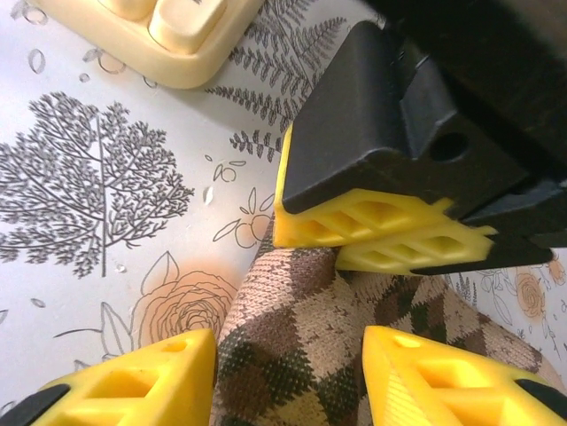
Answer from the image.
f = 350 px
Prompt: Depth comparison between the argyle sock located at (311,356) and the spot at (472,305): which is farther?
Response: the spot at (472,305)

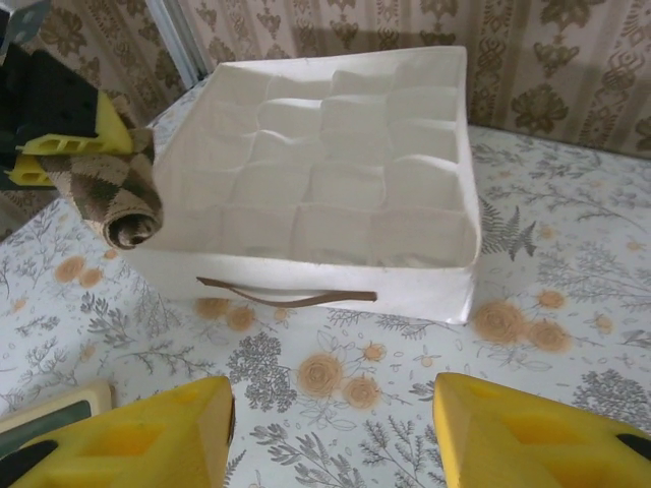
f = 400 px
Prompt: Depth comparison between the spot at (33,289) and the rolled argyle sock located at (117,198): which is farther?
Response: the spot at (33,289)

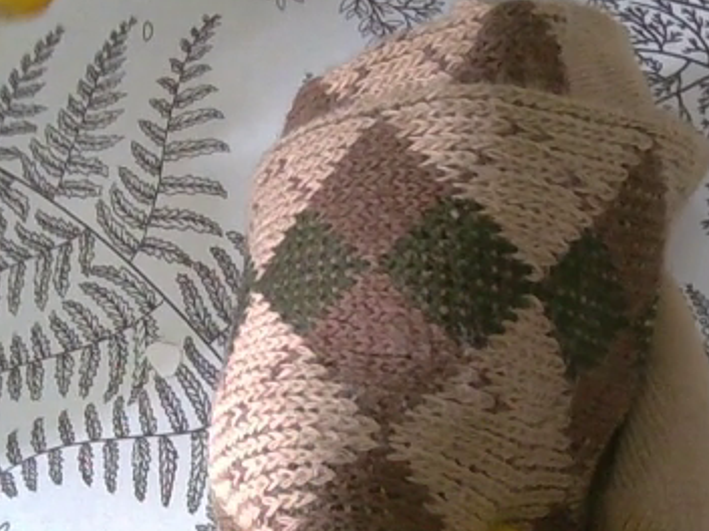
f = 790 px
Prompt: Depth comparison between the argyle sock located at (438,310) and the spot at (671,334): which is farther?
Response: the spot at (671,334)

